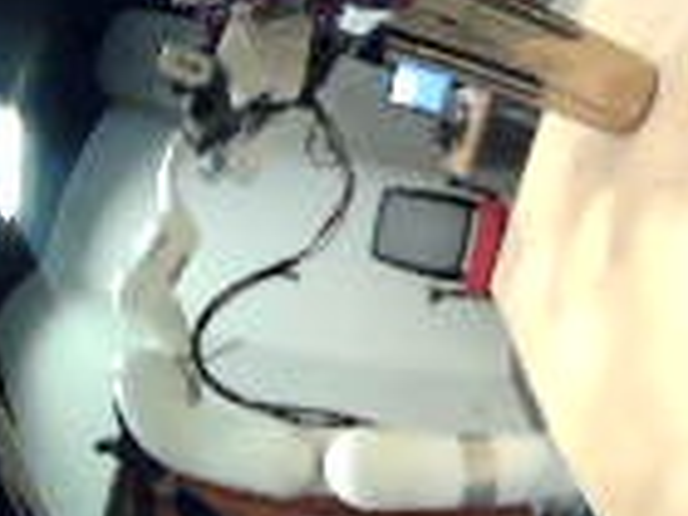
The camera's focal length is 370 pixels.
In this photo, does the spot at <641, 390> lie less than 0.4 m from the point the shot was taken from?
yes
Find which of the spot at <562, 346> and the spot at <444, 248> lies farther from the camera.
the spot at <444, 248>
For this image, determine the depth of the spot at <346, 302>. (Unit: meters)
2.54 m
